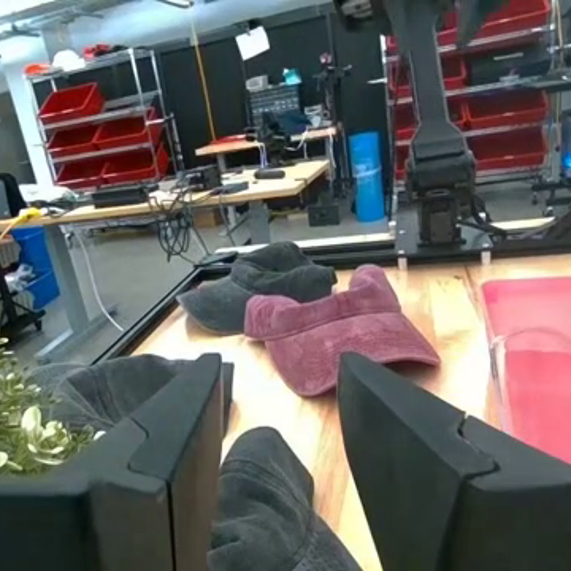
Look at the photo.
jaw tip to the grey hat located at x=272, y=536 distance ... 19.3 centimeters.
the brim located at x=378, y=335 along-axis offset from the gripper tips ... 31.8 centimeters.
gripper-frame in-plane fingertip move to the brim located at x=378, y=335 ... Right by 11.4 centimeters and down by 13.7 centimeters.
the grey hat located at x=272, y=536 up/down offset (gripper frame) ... Down by 15.8 centimeters.
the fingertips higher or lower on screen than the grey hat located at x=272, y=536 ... Higher.
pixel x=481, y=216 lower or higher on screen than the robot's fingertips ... Higher.
